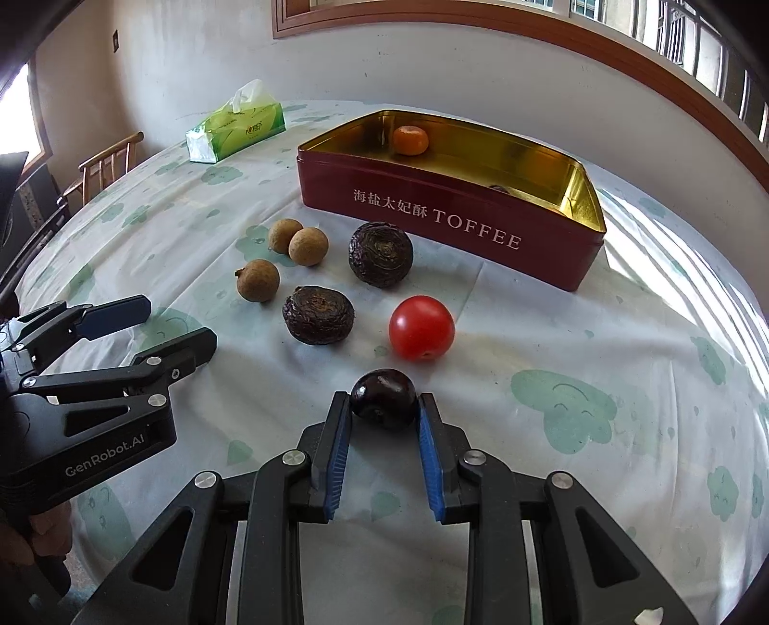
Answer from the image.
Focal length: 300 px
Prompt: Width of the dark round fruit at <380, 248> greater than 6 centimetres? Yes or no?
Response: No

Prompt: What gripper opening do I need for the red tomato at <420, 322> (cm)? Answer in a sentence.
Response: The true width of the red tomato at <420, 322> is 3.0 centimetres.

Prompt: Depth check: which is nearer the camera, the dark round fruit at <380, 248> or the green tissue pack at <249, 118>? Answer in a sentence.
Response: When the dark round fruit at <380, 248> and the green tissue pack at <249, 118> are compared by distance to the camera, the closer is the dark round fruit.

